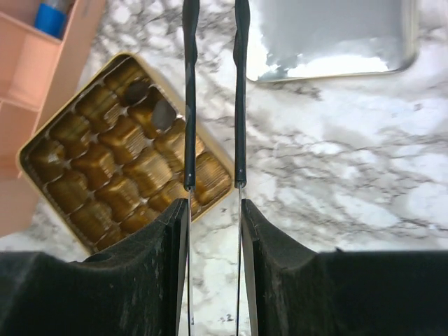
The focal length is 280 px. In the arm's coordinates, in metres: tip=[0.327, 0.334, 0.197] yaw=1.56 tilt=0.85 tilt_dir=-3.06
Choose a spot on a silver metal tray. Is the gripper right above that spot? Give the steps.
Silver metal tray: pixel (301, 38)
Spot straight below the gripper: (235, 186)
Offset right in the image ≈ 0.072 m
Offset up in the image ≈ 0.160 m
Image right, in the arm's axes = (cos(yaw), sin(yaw)) = (cos(1.56), sin(1.56)) = (0.011, 1.000)
Image up, in the arm's axes = (-sin(yaw), cos(yaw)) = (-1.000, 0.011)
Move = offset right × image right + offset up × image up = 0.072 × (0.011, 1.000) + 0.160 × (-1.000, 0.011) = (-0.159, 0.074) m
New position = tip + move = (0.327, 0.334) + (-0.159, 0.074) = (0.168, 0.408) m
Length of the move = √((-0.159)² + 0.074²) = 0.175 m
Lined up (within 0.02 m)? 0.175 ≥ 0.02, so no
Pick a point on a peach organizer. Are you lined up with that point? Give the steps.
Peach organizer: pixel (40, 66)
Spot straight below the gripper: (235, 186)
Offset right in the image ≈ -0.229 m
Offset up in the image ≈ 0.142 m
Image right, in the arm's axes = (cos(yaw), sin(yaw)) = (cos(1.56), sin(1.56)) = (0.011, 1.000)
Image up, in the arm's axes = (-sin(yaw), cos(yaw)) = (-1.000, 0.011)
Move = offset right × image right + offset up × image up = -0.229 × (0.011, 1.000) + 0.142 × (-1.000, 0.011) = (-0.145, -0.227) m
New position = tip + move = (0.327, 0.334) + (-0.145, -0.227) = (0.182, 0.107) m
Length of the move = √((-0.145)² + (-0.227)²) = 0.269 m
Lined up (within 0.02 m)? 0.269 ≥ 0.02, so no
